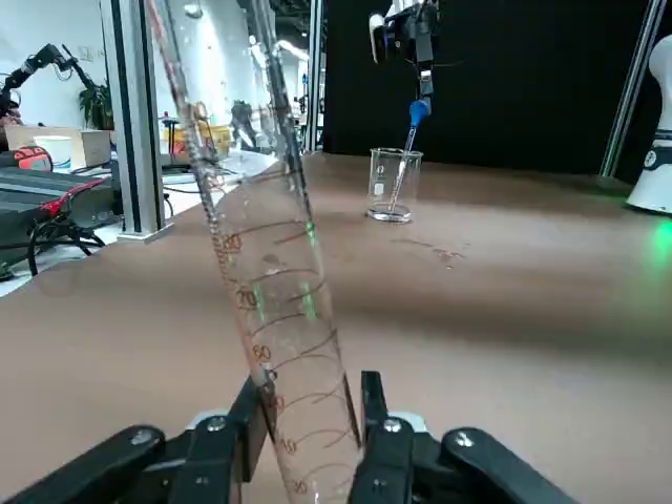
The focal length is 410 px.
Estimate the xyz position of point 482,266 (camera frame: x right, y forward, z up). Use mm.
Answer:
(191, 539, -11)

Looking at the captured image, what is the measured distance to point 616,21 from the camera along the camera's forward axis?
4.526 ft

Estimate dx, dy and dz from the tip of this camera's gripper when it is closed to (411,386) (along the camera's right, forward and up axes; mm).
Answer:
(61, 137, -42)

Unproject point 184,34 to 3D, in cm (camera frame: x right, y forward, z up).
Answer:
(-3.7, 9.7, 5.4)

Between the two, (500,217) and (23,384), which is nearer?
(23,384)

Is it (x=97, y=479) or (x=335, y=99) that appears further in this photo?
(x=335, y=99)

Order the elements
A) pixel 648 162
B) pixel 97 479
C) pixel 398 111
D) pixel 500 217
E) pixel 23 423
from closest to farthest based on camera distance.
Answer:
pixel 97 479, pixel 23 423, pixel 500 217, pixel 648 162, pixel 398 111

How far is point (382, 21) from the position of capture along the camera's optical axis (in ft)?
2.387

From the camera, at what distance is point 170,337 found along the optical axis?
0.333 m

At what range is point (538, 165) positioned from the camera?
61.87 inches

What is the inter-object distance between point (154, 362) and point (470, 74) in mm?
1542

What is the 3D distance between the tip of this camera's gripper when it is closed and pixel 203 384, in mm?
156

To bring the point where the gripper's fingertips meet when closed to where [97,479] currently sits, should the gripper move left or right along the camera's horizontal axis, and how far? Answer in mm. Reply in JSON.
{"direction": "left", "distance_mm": 44}

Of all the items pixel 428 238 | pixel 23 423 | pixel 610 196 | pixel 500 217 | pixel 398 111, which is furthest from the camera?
pixel 398 111

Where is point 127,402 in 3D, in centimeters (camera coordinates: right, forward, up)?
(-13.5, 25.9, -9.3)

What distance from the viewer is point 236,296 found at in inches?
4.53

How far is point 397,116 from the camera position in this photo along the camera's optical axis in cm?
157.4

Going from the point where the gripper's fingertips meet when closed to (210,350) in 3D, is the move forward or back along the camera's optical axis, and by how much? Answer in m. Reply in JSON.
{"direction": "forward", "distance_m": 0.163}

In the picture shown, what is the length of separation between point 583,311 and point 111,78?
59.6 centimetres

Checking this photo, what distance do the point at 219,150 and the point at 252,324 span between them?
48 mm

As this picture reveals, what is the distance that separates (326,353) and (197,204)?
695 millimetres

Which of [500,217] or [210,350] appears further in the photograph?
[500,217]

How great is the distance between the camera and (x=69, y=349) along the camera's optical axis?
309 millimetres

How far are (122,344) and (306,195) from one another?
274 millimetres

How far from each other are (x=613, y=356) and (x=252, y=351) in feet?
1.159

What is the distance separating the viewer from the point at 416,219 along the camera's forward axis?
2.441 feet

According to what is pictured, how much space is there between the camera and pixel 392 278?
477mm
